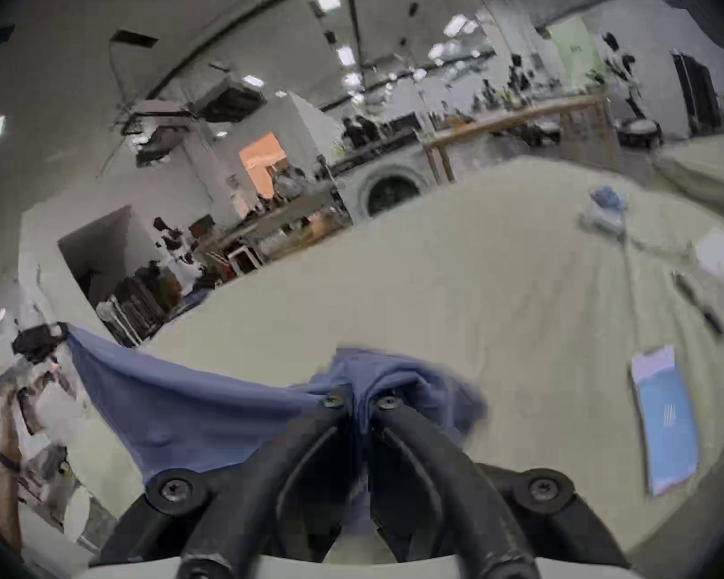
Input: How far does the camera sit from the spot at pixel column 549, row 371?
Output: 9.6 in
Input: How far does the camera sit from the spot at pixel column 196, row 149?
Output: 191.5 in
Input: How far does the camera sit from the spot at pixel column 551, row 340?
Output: 10.7 in
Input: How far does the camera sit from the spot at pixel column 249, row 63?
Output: 210.0 in
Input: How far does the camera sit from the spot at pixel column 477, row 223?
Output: 23.9 in
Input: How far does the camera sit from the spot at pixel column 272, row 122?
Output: 207.2 in
